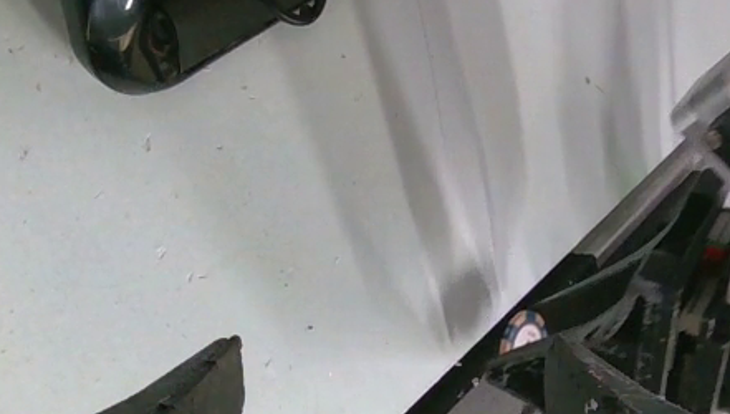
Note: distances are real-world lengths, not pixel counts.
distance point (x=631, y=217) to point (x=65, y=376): 375 mm
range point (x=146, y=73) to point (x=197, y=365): 103 mm
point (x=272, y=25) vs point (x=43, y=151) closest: Point (x=43, y=151)
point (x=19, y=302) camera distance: 197 mm
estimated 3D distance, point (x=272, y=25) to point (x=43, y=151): 79 mm
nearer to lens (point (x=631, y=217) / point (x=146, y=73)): Point (x=146, y=73)
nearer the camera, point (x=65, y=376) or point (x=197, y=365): Point (x=197, y=365)
